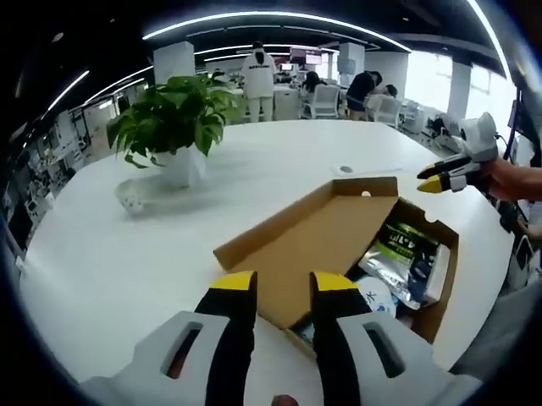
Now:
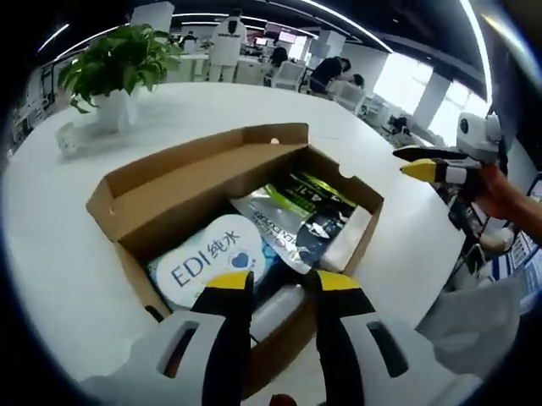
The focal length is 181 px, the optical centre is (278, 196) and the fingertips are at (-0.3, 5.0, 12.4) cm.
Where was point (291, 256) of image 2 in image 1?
[407, 298]
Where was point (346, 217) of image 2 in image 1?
[433, 256]
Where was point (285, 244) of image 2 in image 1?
[401, 290]
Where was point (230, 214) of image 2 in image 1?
[363, 277]
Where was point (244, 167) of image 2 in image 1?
[355, 229]
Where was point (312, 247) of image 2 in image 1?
[418, 287]
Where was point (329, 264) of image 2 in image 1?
[430, 297]
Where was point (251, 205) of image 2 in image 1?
[370, 263]
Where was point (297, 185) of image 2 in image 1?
[395, 235]
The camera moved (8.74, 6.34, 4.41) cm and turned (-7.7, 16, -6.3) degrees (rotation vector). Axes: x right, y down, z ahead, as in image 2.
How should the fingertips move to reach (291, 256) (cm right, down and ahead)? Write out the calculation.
Match in image 1: (407, 298)
Lens distortion: too large to triangulate
Depth by eye ≈ 17.1 cm
Right of the camera ≈ 1.3 cm
Down from the camera ≈ 5.9 cm
Offset = (right, down, depth) - fingertips = (1.3, 5.9, 17.1) - (-0.3, 5.0, 12.4) = (1.6, 0.9, 4.7) cm
Is that point where the fingertips would close? no
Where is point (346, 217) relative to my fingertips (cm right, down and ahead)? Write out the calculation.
Match in image 1: (433, 256)
Lens distortion: too large to triangulate
Depth by eye ≈ 23.2 cm
Right of the camera ≈ 9.3 cm
Down from the camera ≈ 2.9 cm
Offset = (right, down, depth) - fingertips = (9.3, 2.9, 23.2) - (-0.3, 5.0, 12.4) = (9.6, -2.1, 10.8) cm
Is that point where the fingertips would close? no
